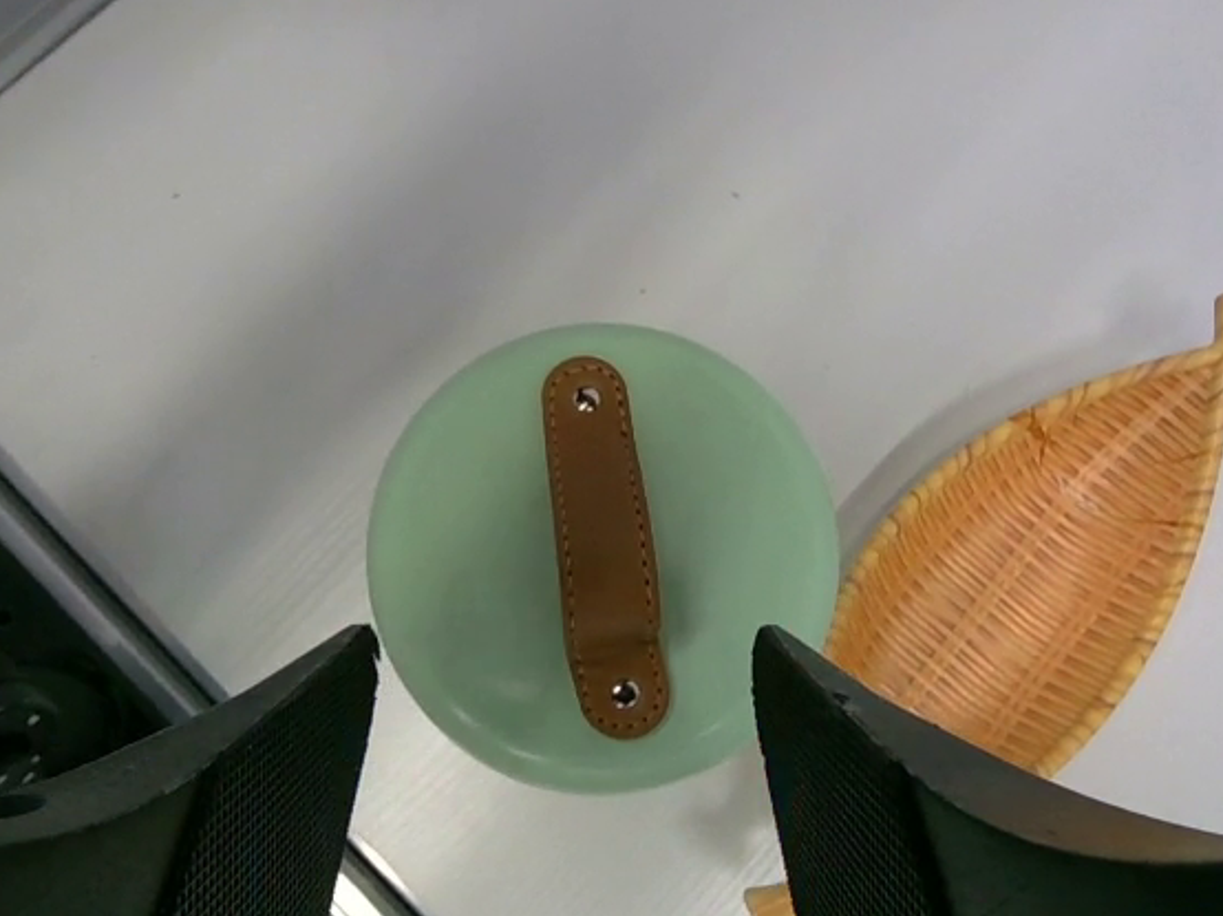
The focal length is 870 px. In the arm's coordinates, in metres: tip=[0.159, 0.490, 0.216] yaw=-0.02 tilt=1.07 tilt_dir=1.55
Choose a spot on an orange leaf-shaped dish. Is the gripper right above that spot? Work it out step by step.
Orange leaf-shaped dish: pixel (1045, 539)
Going straight down, the gripper lands at: (562, 669)
Gap right in the picture ≈ 0.194 m
Gap up in the picture ≈ 0.052 m
Picture right, in the arm's axes = (cos(yaw), sin(yaw)) = (cos(-0.02), sin(-0.02)) = (1.000, -0.020)
Picture up, in the arm's axes = (-sin(yaw), cos(yaw)) = (0.020, 1.000)
Move = gap right * picture right + gap up * picture up = 0.194 * (1.000, -0.020) + 0.052 * (0.020, 1.000) = (0.195, 0.048) m
Goal = tip + move = (0.159, 0.490) + (0.195, 0.048) = (0.354, 0.538) m
Distance to move = sqrt(0.195^2 + 0.048^2) = 0.201 m
Lined up (within 0.02 m)? 0.201 >= 0.02, so no
